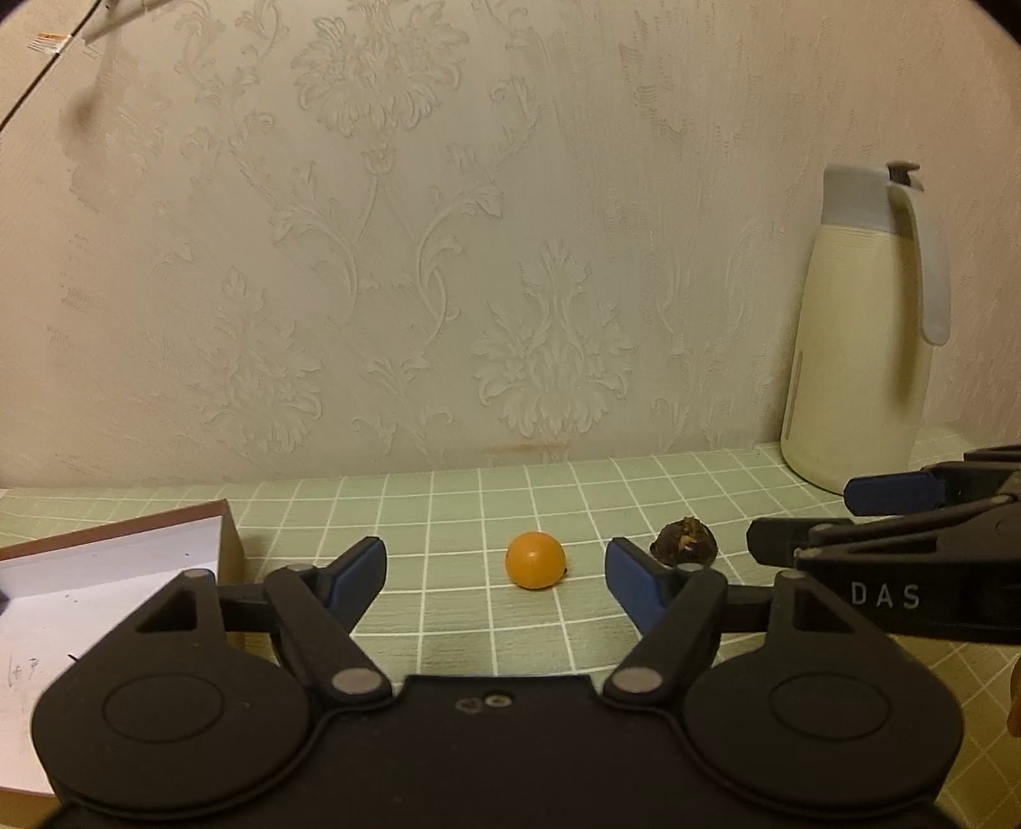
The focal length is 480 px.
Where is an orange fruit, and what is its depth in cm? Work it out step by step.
Location: (536, 560)
Opposite edges: (504, 561), (566, 561)
Size in the image = 566 - 504 = 62 px
Physical size ~ 3.5 cm
Distance = focal length * physical size / size in the image = 480 * 3.5 / 62 = 27.1 cm
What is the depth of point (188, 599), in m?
0.078
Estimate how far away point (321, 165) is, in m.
0.312
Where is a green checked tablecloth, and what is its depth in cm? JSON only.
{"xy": [446, 510], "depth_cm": 34.2}
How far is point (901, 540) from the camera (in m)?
0.086
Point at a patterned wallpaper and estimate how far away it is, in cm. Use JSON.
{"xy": [446, 254], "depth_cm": 35.2}
